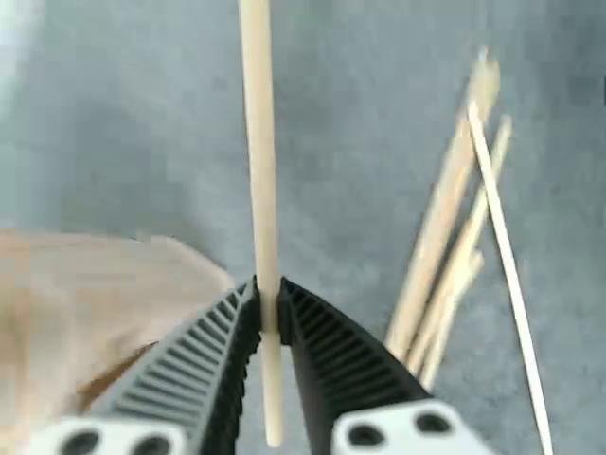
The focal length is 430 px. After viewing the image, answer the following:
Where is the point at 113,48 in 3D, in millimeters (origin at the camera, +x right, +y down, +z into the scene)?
(-114, -109, 271)

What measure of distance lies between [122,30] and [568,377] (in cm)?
33.5

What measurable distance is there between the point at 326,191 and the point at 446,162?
0.231 ft

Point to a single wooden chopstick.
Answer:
[258,142]

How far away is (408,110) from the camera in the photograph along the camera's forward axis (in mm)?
248

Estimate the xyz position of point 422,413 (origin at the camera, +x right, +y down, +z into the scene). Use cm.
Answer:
(2.2, 3.3, 7.6)

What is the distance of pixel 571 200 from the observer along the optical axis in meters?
0.240

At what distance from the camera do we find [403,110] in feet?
0.815

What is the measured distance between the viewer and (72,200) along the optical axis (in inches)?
11.14

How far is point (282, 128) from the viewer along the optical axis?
258mm

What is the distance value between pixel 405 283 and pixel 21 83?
0.278 meters

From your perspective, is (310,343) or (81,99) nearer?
(310,343)

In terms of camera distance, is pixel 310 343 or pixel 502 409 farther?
pixel 502 409

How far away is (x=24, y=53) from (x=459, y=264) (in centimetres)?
30.6

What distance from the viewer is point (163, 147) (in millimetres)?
271

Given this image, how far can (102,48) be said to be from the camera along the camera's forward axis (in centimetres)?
27.2

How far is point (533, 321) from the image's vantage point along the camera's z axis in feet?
0.802
